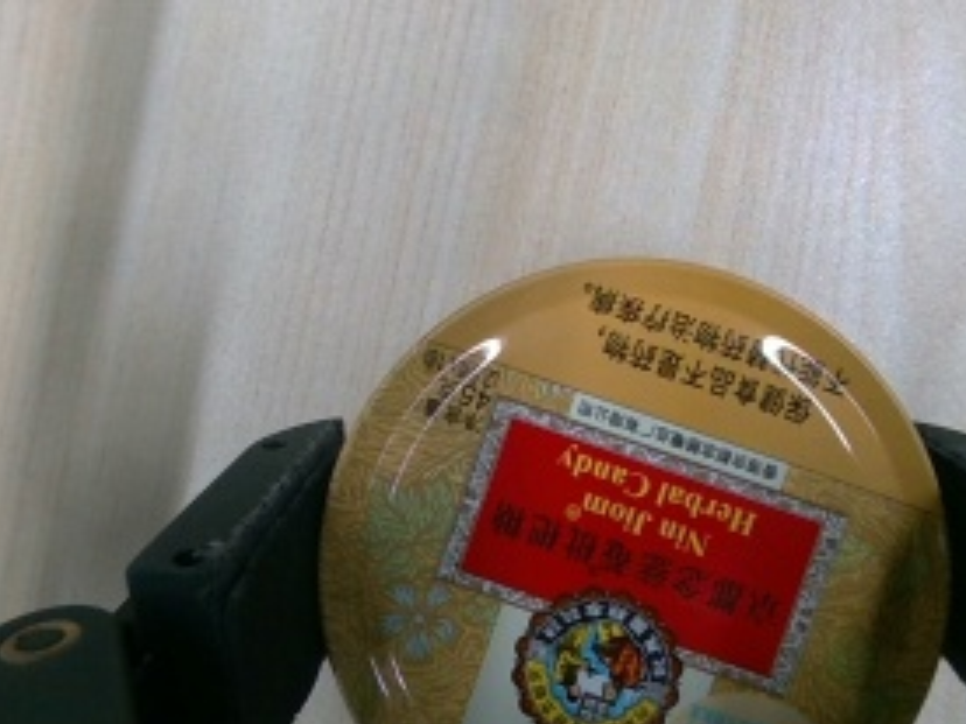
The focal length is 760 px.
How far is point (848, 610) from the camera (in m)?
0.08
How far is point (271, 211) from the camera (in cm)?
11.0
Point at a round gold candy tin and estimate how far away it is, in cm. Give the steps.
Position in the image: (638, 568)
Edge pixels: (323, 549), (939, 549)
Size in pixels = 939 - 323 = 616 px
Physical size ≈ 6.5 cm
Depth = focal length × physical size / size in pixels = 760 × 6.5 / 616 = 8.0 cm
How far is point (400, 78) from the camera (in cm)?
11.0
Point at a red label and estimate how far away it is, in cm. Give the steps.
Position in the image: (593, 519)
Edge pixels: (485, 493), (796, 600)
Size in pixels = √((796 - 485)² + (600 - 493)²) = 329 px
Physical size ≈ 3.4 cm
Depth = focal length × physical size / size in pixels = 760 × 3.4 / 329 = 7.9 cm
